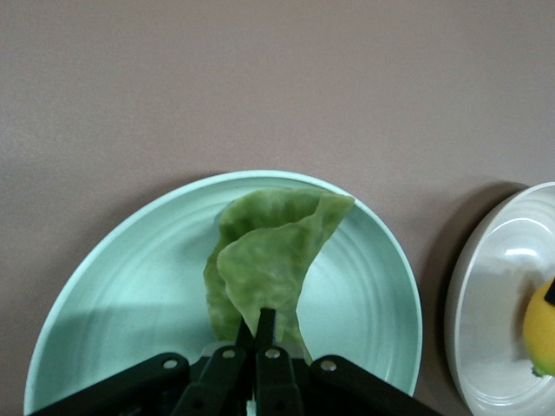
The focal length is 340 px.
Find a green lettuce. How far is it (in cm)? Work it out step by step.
Pixel: (277, 260)
Endpoints: (253, 334), (291, 189)
Size in pixels = √((291 − 253)² + (334 − 189)²) = 150 px
True size ≈ 7.2 cm
Depth = focal length × true size ÷ size in pixels = 340 × 7.2 ÷ 150 = 16.3 cm
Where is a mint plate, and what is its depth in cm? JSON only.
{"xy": [114, 295], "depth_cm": 15.2}
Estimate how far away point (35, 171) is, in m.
0.148
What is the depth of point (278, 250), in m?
0.155
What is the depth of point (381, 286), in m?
0.204
